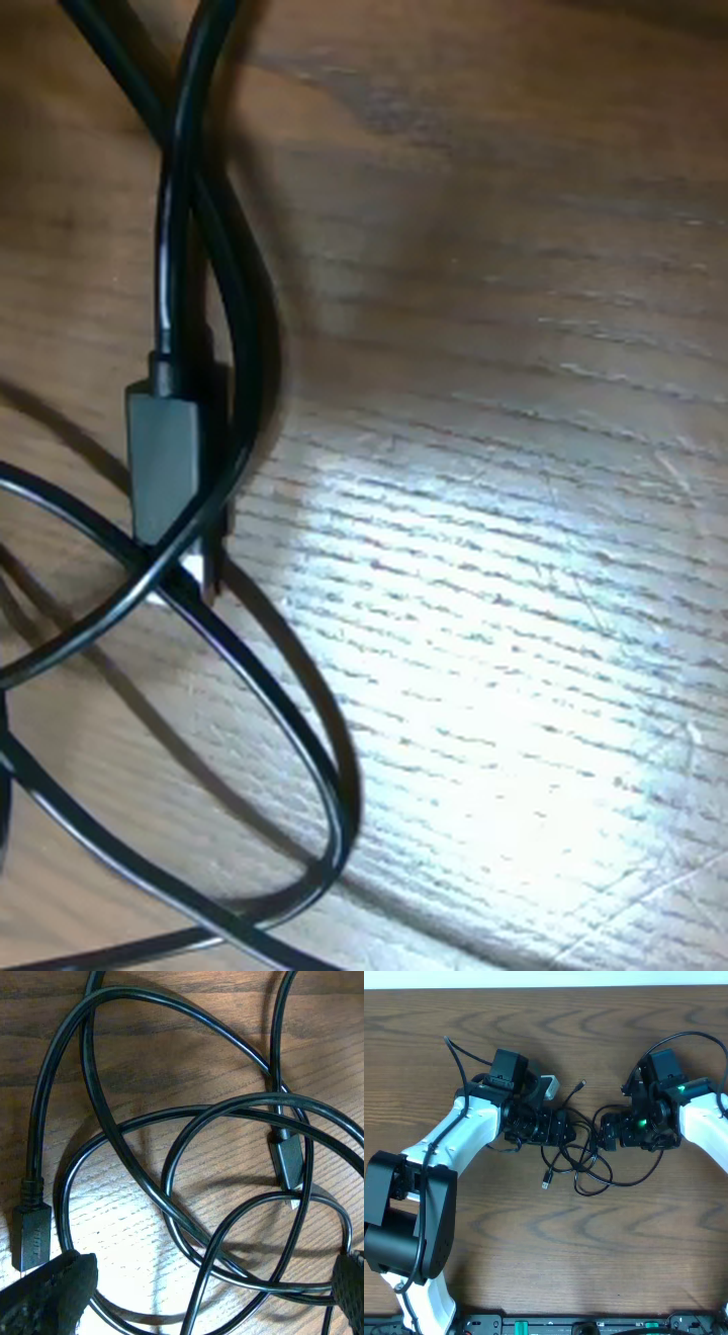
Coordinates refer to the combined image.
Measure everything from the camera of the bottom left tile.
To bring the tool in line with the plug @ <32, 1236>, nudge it left.
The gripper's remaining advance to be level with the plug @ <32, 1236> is 0.015 m.
